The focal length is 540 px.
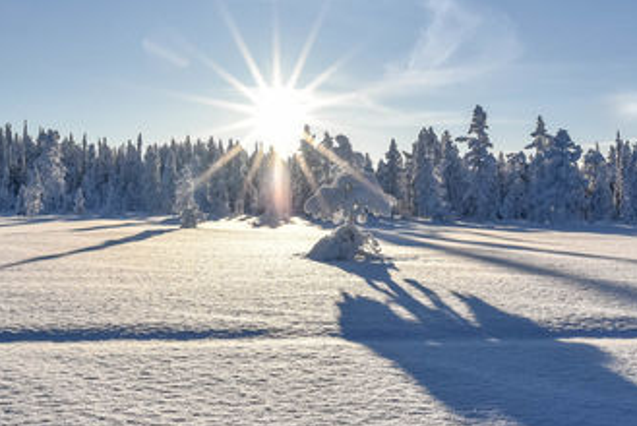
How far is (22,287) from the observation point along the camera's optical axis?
1491cm

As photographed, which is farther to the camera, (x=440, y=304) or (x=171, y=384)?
(x=440, y=304)

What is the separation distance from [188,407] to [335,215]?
66.9ft

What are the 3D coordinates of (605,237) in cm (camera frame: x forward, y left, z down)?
(5184, -2422, 178)

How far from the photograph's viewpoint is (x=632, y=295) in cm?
1746

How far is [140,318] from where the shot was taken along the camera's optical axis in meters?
12.0

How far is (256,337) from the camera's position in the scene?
36.6 feet

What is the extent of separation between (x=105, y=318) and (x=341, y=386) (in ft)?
19.8

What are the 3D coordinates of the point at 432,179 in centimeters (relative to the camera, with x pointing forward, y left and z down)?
(7843, -1523, -498)

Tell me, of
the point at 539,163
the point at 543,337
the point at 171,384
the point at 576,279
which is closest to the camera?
the point at 171,384

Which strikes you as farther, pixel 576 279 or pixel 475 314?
pixel 576 279

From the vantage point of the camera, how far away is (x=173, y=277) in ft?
59.3

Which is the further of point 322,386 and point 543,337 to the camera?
point 543,337

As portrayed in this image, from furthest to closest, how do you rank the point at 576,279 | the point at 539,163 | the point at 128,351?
the point at 539,163 → the point at 576,279 → the point at 128,351

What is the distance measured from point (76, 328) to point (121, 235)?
1209 inches

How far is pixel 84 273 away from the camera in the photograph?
715 inches

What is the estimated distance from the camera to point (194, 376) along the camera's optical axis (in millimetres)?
8564

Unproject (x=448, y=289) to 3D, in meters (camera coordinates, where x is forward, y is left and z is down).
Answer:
(18.19, -3.90, 2.32)

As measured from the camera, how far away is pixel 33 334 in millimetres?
10430

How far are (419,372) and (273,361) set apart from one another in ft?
7.81

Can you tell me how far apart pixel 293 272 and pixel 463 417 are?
44.3 ft

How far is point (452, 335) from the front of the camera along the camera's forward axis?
12352 millimetres

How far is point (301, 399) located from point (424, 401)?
1707 millimetres
